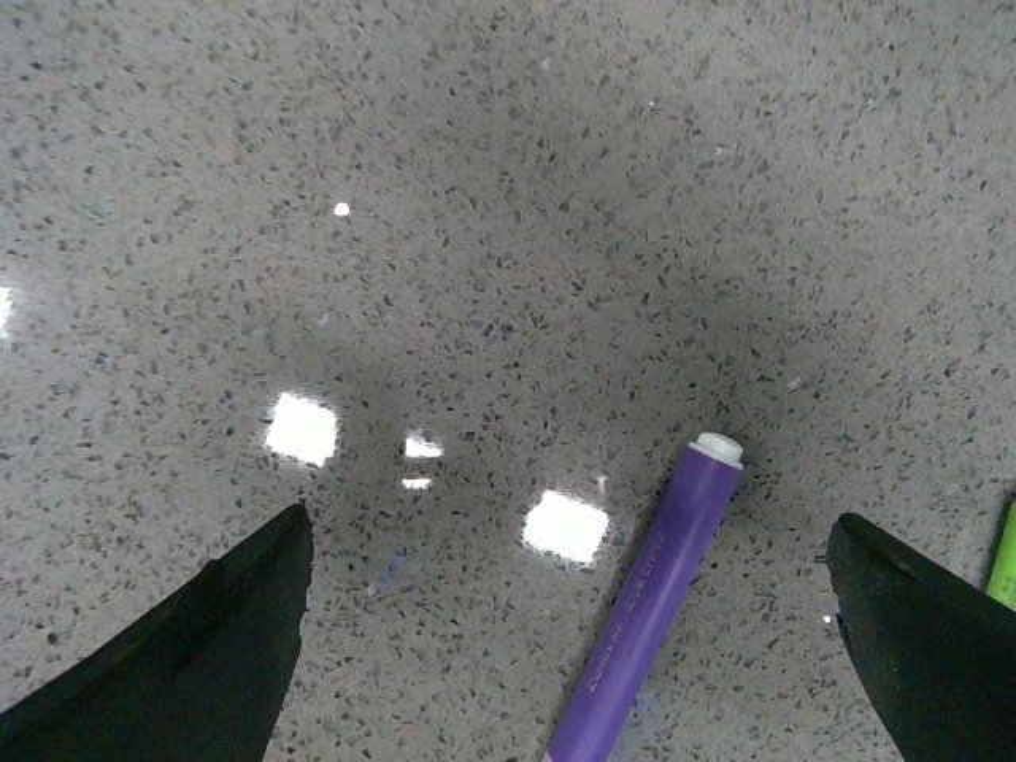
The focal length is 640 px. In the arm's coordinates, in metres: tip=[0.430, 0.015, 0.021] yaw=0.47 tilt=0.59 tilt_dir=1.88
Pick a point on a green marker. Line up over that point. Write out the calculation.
Green marker: at (1004, 572)
Going straight down, the gripper lands at: (510, 486)
Error right in the picture ≈ 0.136 m
Error up in the picture ≈ -0.021 m
Picture right, in the arm's axes = (cos(yaw), sin(yaw)) = (cos(0.47), sin(0.47)) = (0.892, 0.453)
Picture up, in the arm's axes = (-sin(yaw), cos(yaw)) = (-0.453, 0.892)
Move = error right · picture right + error up · picture up = 0.136 · (0.892, 0.453) + (-0.021) · (-0.453, 0.892) = (0.131, 0.043) m
Target = tip + move = (0.430, 0.015) + (0.131, 0.043) = (0.561, 0.058) m
Length of the move = √(0.131² + 0.043²) = 0.138 m
Lined up to begin with (within 0.02 m)? 0.138 ≥ 0.02, so no
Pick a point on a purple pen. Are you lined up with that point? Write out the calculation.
Purple pen: at (707, 475)
Going straight down, the gripper lands at: (510, 486)
Error right in the picture ≈ 0.047 m
Error up in the picture ≈ 0.005 m
Picture right, in the arm's axes = (cos(yaw), sin(yaw)) = (cos(0.47), sin(0.47)) = (0.892, 0.453)
Picture up, in the arm's axes = (-sin(yaw), cos(yaw)) = (-0.453, 0.892)
Move = error right · picture right + error up · picture up = 0.047 · (0.892, 0.453) + 0.005 · (-0.453, 0.892) = (0.040, 0.026) m
Target = tip + move = (0.430, 0.015) + (0.040, 0.026) = (0.470, 0.041) m
Length of the move = √(0.040² + 0.026²) = 0.048 m
Lined up (within 0.02 m)? 0.048 ≥ 0.02, so no
